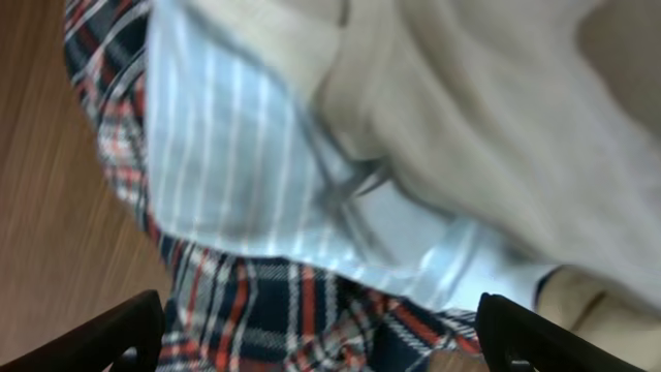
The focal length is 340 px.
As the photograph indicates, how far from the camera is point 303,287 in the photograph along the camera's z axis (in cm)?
13.3

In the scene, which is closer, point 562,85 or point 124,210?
point 562,85

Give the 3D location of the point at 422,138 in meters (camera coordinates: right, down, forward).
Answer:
(0.029, -0.014, 0.100)

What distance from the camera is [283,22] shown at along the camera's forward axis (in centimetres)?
10.2

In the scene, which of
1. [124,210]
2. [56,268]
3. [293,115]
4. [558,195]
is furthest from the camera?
[56,268]

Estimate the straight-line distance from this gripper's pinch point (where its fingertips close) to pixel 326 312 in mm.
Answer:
39

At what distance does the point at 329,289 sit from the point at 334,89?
0.249 feet

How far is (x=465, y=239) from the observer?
112mm

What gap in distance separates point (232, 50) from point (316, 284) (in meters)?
0.091

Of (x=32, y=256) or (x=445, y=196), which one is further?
(x=32, y=256)

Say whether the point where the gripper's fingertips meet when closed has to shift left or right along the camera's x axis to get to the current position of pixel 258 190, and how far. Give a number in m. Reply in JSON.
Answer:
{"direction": "left", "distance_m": 0.025}

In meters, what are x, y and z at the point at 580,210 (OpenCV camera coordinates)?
(0.071, 0.007, 0.093)

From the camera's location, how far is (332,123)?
10.9 cm

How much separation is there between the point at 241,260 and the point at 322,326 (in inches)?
1.64

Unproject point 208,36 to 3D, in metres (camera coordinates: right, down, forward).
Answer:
(-0.040, -0.050, 0.112)

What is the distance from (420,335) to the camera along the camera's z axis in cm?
13.6

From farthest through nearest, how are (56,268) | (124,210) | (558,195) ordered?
(56,268), (124,210), (558,195)

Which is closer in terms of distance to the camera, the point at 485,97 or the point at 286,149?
the point at 485,97

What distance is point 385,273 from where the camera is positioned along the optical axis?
0.123 metres

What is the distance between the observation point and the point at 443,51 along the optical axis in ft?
0.338

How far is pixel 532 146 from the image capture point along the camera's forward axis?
0.098m

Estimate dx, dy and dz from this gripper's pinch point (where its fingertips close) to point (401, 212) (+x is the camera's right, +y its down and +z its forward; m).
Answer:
(0.024, -0.026, 0.015)

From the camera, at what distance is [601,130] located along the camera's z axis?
97 millimetres

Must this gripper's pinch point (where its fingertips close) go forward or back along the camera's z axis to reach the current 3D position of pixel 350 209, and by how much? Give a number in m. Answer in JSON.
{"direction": "forward", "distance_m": 0.025}

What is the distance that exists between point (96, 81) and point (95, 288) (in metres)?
0.144

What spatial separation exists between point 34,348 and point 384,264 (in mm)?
288

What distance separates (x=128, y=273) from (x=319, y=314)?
0.154 meters
